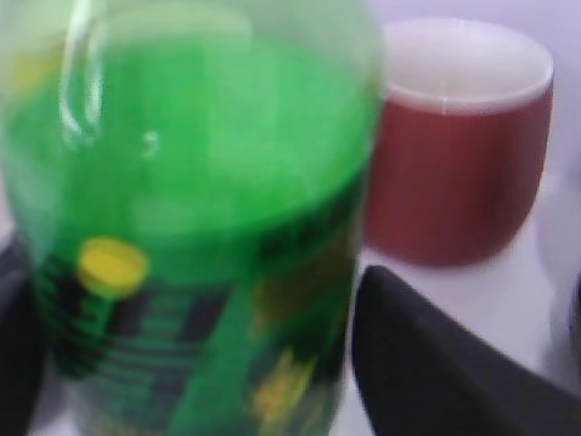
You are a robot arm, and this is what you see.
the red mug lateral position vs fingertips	Right 8.4 centimetres.
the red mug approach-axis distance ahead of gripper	7.8 centimetres.
